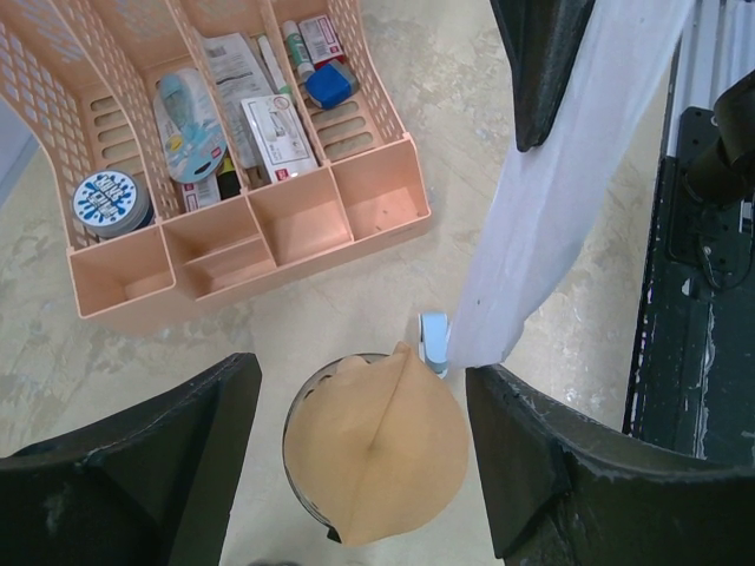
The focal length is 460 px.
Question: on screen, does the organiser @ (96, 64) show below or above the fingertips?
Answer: above

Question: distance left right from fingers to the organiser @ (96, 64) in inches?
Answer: left: 9.4

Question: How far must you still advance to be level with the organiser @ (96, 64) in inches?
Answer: 13.0

